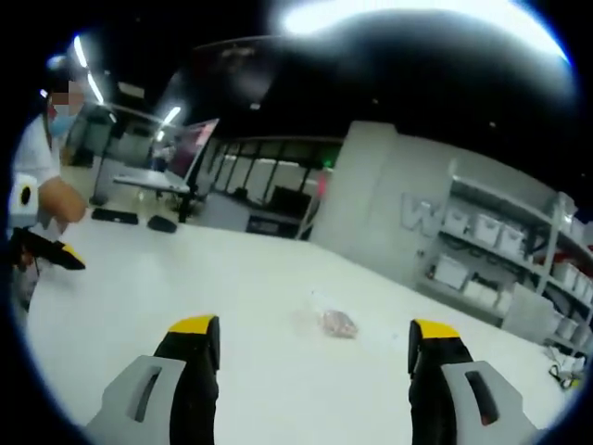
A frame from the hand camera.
From the viewpoint of this photo, point [156, 260] is 31 centimeters away.
From the viewpoint of this photo, point [291, 387] is 17 centimeters away.
From the viewpoint of this photo, point [352, 169] is 292 centimeters away.
From the viewpoint of this photo, point [168, 249] is 38 centimeters away.
From the viewpoint of this photo, point [221, 209] is 243 centimeters away.
From the viewpoint of this photo, point [367, 142] is 285 centimeters away.
